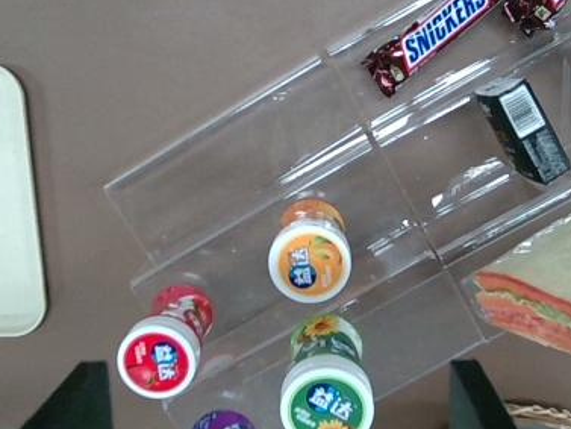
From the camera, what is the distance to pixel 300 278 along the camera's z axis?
395 mm

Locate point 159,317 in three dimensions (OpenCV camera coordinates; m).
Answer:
(-0.088, 0.072, 0.426)

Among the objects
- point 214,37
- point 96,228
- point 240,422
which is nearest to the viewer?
point 240,422

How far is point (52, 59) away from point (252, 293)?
290 mm

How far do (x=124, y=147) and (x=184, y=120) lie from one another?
0.06 m

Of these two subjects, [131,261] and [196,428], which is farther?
[131,261]

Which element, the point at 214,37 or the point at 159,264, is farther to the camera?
the point at 159,264

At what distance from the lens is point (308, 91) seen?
1.744ft

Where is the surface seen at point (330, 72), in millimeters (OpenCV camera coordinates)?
(42, -131, 525)

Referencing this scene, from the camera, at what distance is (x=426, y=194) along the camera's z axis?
1.789 feet

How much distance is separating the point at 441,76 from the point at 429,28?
6.5 cm

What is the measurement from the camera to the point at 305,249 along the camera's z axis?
1.281ft

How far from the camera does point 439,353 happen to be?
0.57m

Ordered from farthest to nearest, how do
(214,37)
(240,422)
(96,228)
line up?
(96,228) > (214,37) > (240,422)

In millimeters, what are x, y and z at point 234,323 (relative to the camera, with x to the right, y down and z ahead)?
(-50, 106, 589)

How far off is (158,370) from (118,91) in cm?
26.5

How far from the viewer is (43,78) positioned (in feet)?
1.80

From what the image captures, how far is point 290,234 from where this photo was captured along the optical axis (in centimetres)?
39.0

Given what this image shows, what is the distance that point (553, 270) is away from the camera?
0.34 metres

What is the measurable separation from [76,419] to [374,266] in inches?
17.80

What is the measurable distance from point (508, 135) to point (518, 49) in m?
0.15

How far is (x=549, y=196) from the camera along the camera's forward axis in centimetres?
39.9

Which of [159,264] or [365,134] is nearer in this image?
[365,134]
